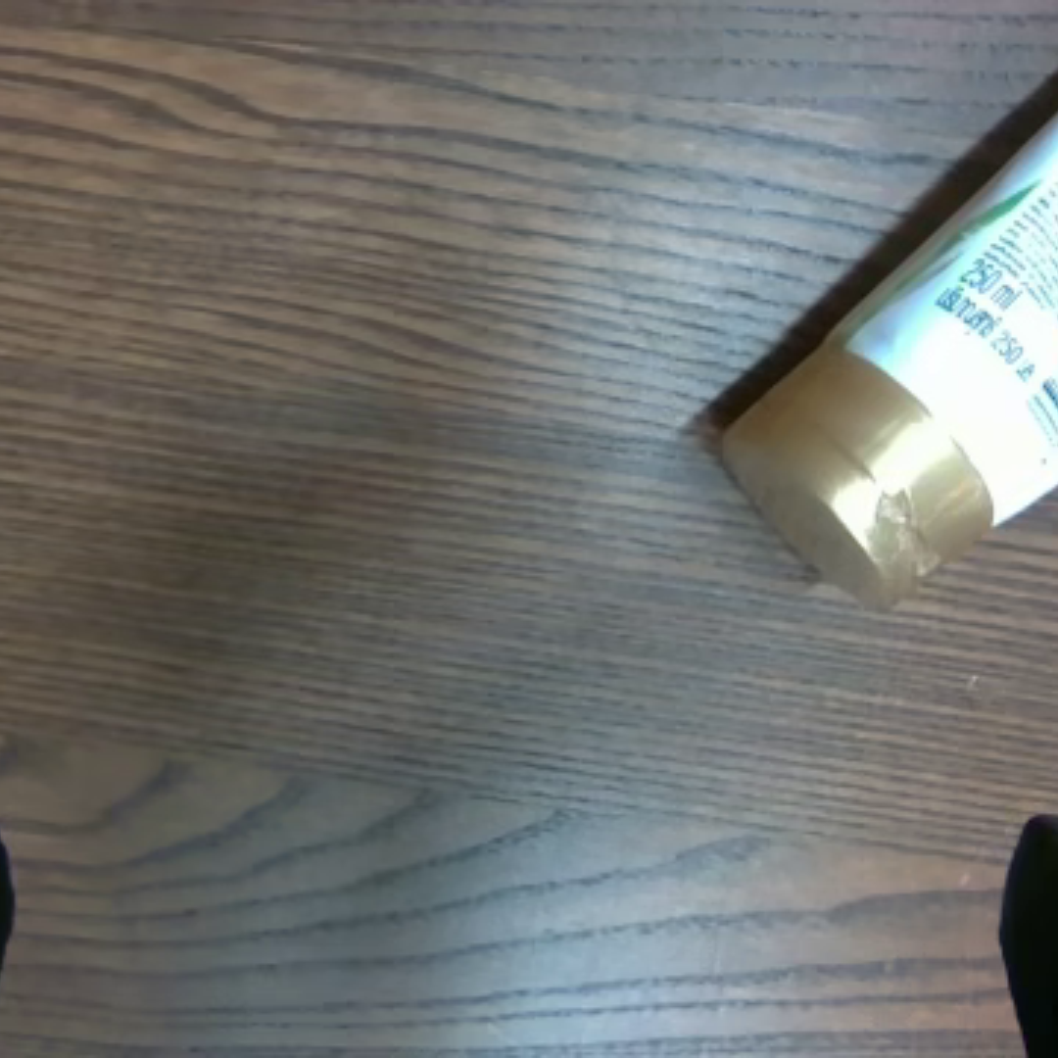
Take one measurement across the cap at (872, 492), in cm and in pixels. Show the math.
True size ~ 4.5 cm
Endpoints: (776, 385), (939, 566)
Size in pixels = sqrt((939 - 776)**2 + (566 - 385)**2) = 244 px
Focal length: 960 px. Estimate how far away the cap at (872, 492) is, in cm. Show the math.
Depth = focal length * true size / size in pixels = 960 * 4.5 / 244 = 17.7 cm
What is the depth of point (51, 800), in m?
0.23
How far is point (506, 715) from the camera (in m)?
0.23
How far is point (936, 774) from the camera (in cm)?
22.8
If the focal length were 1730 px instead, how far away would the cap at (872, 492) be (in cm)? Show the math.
Depth = focal length * true size / size in pixels = 1730 * 4.5 / 244 = 31.9 cm
